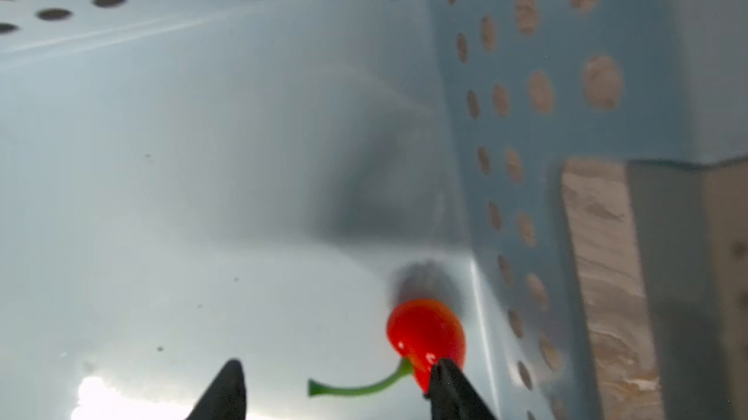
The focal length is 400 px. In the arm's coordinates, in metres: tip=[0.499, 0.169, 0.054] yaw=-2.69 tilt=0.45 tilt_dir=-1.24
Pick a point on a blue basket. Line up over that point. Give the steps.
Blue basket: pixel (206, 72)
Spot straight below the gripper: (340, 320)
Gap right in the picture ~ -0.042 m
Gap up in the picture ~ 0.075 m
Picture right, in the arm's axes = (cos(yaw), sin(yaw)) = (cos(-2.69), sin(-2.69)) = (-0.900, -0.436)
Picture up, in the arm's axes = (-sin(yaw), cos(yaw)) = (0.436, -0.900)
Move = gap right * picture right + gap up * picture up = -0.042 * (-0.900, -0.436) + 0.075 * (0.436, -0.900) = (0.071, -0.049) m
New position = tip + move = (0.499, 0.169) + (0.071, -0.049) = (0.570, 0.120) m
Length of the move = sqrt(0.071**2 + (-0.049)**2) = 0.086 m
Lined up to begin with (within 0.02 m)? 0.086 >= 0.02, so no
